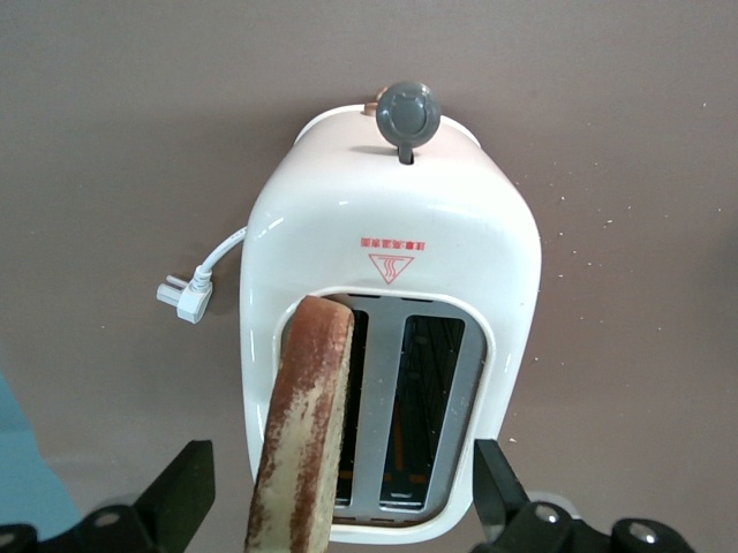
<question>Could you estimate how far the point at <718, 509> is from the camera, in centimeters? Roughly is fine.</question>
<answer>approximately 49 centimeters</answer>
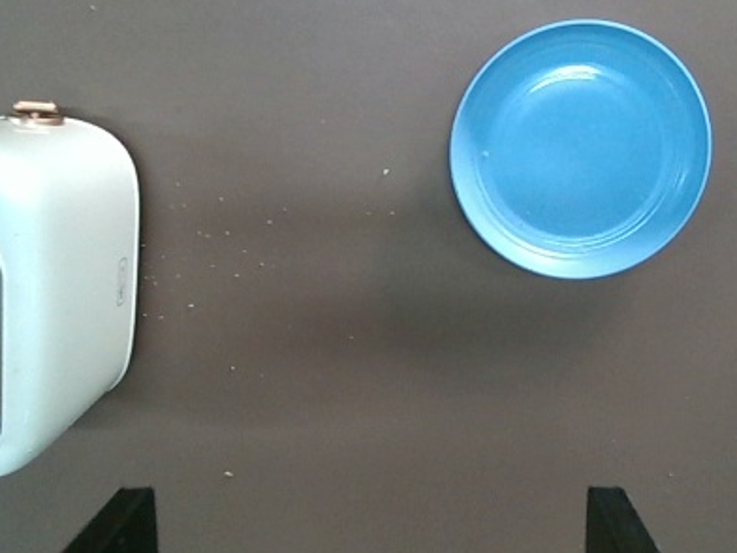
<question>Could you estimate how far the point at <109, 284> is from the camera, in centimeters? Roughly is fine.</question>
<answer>approximately 56 centimeters</answer>
